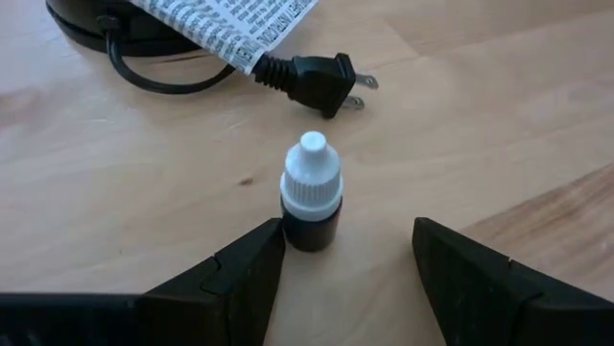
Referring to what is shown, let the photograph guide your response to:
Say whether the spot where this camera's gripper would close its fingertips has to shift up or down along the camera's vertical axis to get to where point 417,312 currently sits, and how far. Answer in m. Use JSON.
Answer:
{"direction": "down", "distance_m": 0.024}

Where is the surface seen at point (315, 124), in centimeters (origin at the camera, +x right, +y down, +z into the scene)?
(0.2, -2.3, 13.9)

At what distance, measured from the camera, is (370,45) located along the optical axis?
0.568 feet

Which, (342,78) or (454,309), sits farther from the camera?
(342,78)

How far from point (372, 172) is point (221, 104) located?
7.5 centimetres

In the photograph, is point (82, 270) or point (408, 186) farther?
point (408, 186)

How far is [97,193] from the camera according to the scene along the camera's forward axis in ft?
0.377

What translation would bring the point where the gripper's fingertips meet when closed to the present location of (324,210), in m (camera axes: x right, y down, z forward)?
(-0.006, -0.009, -0.023)

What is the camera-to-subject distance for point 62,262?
0.330ft

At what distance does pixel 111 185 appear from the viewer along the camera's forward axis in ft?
0.384

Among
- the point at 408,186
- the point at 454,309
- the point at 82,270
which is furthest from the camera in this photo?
the point at 408,186

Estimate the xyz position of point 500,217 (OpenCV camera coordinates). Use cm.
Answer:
(7.3, 1.6, 11.8)

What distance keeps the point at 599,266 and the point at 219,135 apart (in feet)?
0.497

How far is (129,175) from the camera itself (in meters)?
0.120

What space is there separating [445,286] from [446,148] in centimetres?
7.2

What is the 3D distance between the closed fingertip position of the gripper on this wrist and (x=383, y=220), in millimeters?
18

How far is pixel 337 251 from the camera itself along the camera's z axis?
107 millimetres

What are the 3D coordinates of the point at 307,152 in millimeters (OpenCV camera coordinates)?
(-1, -6, 75)

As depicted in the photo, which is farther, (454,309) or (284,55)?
(284,55)

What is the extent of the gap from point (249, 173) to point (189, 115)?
0.042 m

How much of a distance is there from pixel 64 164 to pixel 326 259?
0.356 ft

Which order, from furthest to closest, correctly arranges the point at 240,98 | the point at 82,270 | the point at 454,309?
the point at 240,98 → the point at 82,270 → the point at 454,309

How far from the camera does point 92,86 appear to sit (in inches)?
5.73

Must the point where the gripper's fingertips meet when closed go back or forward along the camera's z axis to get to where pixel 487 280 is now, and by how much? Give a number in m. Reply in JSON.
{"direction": "back", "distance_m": 0.046}

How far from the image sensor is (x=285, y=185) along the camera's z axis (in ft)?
0.278

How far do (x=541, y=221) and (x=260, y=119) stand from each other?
12.0 centimetres

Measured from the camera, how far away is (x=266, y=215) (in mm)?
113
